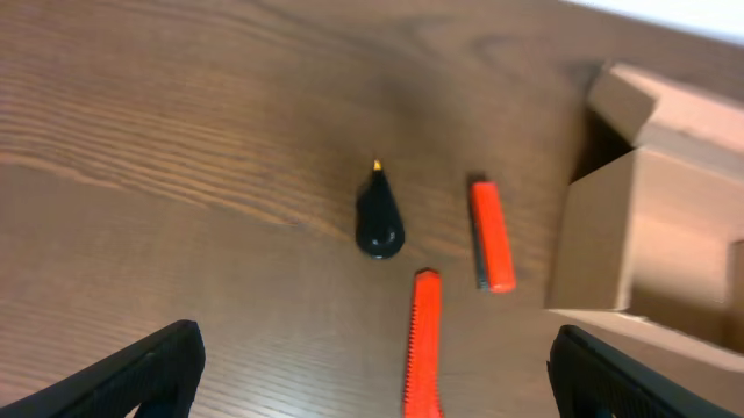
my fingertips and the orange utility knife located at [422, 395], less than 11 cm apart? Return a boolean.
Answer: false
